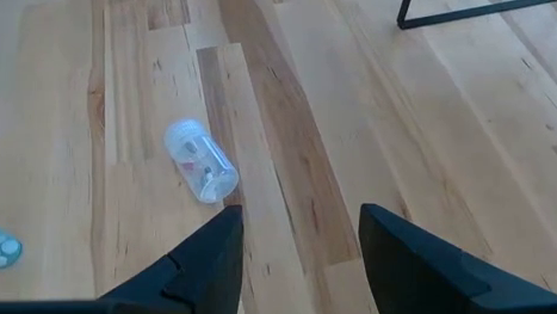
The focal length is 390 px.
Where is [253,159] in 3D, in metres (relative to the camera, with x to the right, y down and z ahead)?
(-0.020, 0.002, 0.309)

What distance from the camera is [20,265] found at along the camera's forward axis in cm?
26.4

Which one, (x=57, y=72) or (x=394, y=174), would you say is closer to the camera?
(x=394, y=174)

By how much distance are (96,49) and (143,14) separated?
63mm

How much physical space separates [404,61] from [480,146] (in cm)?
10.5

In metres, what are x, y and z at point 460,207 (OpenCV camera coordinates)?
(0.135, 0.037, 0.287)

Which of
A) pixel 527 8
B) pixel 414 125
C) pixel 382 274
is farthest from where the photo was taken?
pixel 527 8

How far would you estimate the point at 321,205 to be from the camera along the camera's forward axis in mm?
289

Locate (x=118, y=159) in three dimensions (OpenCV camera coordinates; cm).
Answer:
(-12.9, 0.2, 30.9)

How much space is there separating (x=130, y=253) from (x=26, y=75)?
0.707ft

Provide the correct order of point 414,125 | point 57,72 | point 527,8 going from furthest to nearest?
point 527,8 > point 57,72 > point 414,125

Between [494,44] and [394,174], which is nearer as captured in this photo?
[394,174]

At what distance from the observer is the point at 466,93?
0.343 meters

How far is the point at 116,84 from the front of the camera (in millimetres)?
351

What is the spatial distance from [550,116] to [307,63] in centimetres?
21.4

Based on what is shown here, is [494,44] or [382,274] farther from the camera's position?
[494,44]

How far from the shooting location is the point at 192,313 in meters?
0.059

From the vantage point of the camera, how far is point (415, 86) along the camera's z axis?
0.347 metres

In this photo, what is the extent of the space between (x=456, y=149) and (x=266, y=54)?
0.620 feet

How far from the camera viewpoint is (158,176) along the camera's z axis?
301 millimetres

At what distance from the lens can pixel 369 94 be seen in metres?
0.343

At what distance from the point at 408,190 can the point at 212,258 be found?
0.816ft

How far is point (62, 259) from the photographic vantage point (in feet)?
0.876
